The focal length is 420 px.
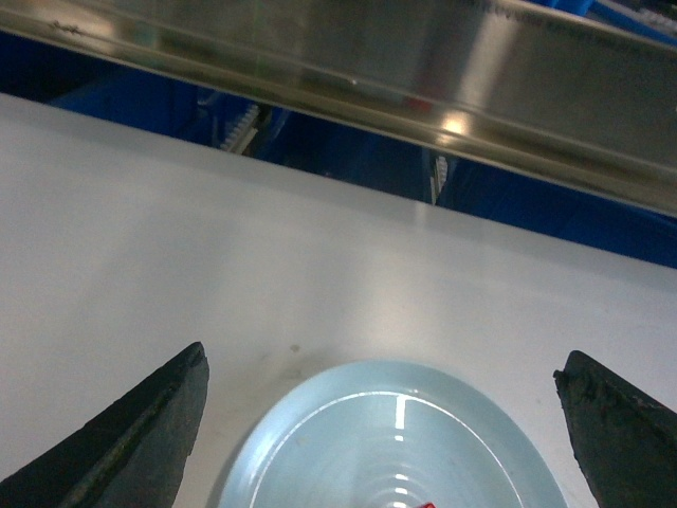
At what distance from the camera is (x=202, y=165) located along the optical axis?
36.5 cm

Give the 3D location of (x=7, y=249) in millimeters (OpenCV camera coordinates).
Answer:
(-223, -9, 277)

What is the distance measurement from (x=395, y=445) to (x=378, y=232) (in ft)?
0.569

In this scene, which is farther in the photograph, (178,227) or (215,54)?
(178,227)

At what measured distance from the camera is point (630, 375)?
1.035ft

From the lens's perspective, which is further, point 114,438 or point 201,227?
point 201,227

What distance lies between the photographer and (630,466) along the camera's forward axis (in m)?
0.078

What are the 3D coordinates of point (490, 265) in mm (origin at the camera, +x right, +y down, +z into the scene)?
(122, 2, 361)

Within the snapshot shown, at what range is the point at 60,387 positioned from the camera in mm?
230

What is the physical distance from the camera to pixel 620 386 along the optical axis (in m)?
0.084

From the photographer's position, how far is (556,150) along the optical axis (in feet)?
0.972

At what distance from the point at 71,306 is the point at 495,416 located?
0.267 m

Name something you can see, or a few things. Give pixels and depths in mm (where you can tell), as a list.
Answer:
- red block (427,506)
- pale blue plate (317,445): 234 mm

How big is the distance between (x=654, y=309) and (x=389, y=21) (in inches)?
12.88

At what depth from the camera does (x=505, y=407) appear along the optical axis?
10.76 inches

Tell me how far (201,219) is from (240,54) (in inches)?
4.81

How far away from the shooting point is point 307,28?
0.854 feet

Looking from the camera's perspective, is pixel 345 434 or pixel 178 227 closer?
pixel 345 434
